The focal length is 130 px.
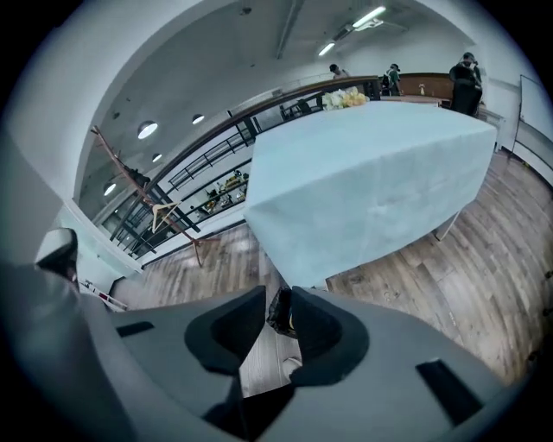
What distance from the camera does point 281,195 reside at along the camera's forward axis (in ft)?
0.554

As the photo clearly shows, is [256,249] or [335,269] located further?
[256,249]

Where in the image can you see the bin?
(278, 318)

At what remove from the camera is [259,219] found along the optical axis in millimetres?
187

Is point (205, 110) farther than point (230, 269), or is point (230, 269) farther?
point (205, 110)

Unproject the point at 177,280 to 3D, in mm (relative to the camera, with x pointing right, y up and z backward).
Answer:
(-1244, -707, -1295)

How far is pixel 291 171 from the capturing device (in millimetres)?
203

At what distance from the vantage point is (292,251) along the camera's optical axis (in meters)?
0.241

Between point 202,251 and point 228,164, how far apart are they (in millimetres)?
6109

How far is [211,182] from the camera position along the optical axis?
1.270m

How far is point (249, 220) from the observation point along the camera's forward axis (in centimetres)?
18.8

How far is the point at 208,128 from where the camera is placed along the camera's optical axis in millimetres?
4987

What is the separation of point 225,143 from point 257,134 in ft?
20.804

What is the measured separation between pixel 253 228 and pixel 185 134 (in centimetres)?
757.0

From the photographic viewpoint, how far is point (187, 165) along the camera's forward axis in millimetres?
5940

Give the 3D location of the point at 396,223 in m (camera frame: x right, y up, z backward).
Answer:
(0.263, 0.001, -0.235)

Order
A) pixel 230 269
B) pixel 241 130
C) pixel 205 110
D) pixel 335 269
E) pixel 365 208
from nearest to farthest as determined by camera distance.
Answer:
1. pixel 365 208
2. pixel 335 269
3. pixel 230 269
4. pixel 205 110
5. pixel 241 130

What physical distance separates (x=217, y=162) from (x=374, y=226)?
7.839m
